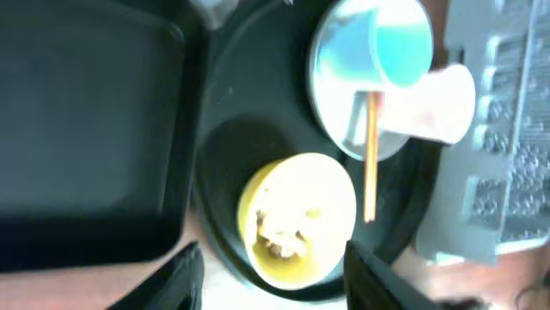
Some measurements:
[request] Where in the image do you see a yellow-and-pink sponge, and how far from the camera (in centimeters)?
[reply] This image doesn't seem to have a yellow-and-pink sponge in it.
[request] Under 40 cm from the camera, the flat tray @ (86, 129)? (yes/no)
[reply] yes
